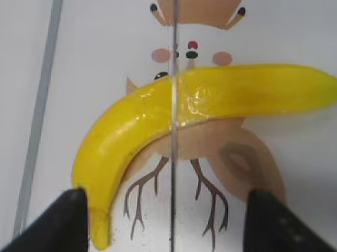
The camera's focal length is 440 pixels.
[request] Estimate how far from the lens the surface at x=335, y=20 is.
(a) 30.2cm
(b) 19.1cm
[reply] (a)
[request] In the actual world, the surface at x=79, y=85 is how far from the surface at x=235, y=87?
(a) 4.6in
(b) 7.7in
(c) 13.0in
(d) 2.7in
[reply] (a)
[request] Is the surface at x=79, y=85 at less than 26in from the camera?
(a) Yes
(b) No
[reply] (a)
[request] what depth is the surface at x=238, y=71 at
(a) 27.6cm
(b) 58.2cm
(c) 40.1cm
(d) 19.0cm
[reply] (a)
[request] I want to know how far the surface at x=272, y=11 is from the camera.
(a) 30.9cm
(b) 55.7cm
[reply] (a)
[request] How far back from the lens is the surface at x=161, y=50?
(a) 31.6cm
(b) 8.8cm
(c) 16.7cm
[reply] (a)
